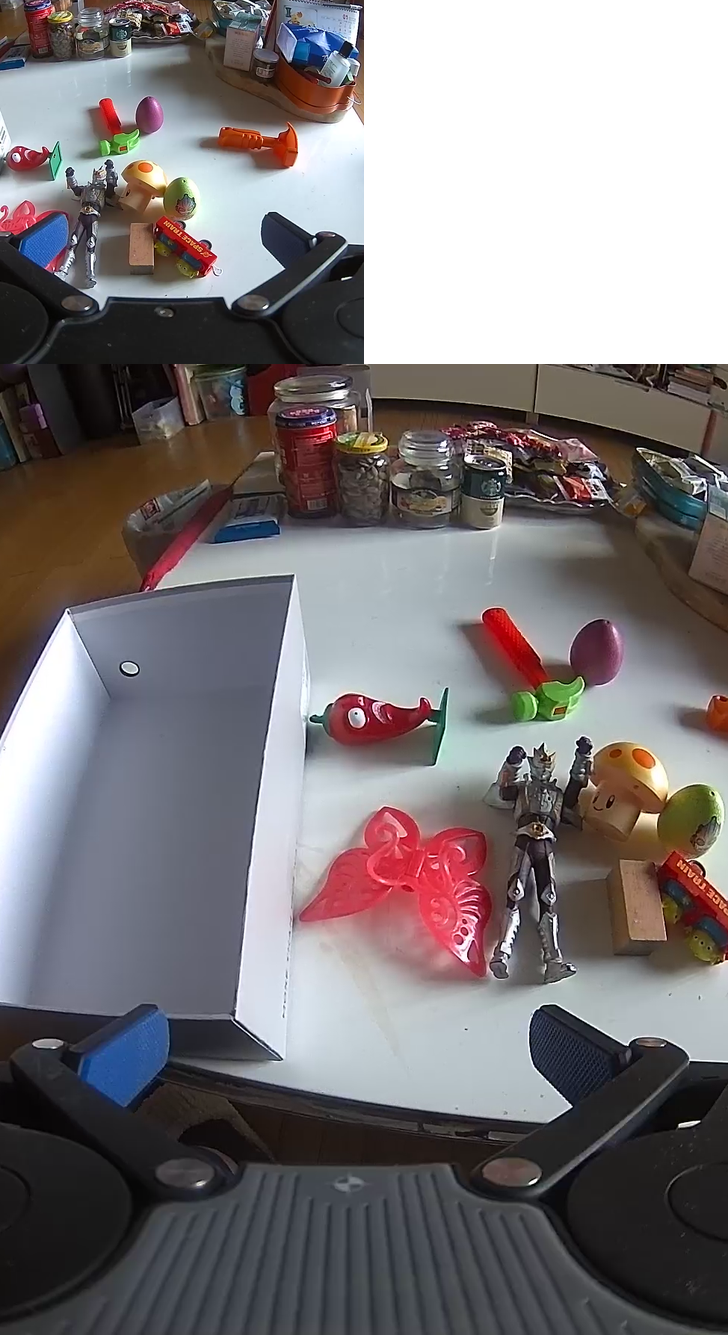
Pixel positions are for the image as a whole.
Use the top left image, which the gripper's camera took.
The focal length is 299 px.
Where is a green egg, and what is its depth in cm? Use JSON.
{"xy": [182, 199], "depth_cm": 36.4}
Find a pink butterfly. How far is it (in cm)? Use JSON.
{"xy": [20, 217], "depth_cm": 37.7}
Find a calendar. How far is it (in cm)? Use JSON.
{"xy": [316, 19], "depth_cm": 60.0}
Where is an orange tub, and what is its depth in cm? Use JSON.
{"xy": [316, 89], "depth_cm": 50.6}
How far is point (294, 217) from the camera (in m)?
0.408
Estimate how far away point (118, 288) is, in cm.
32.9
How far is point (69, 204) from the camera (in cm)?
41.5
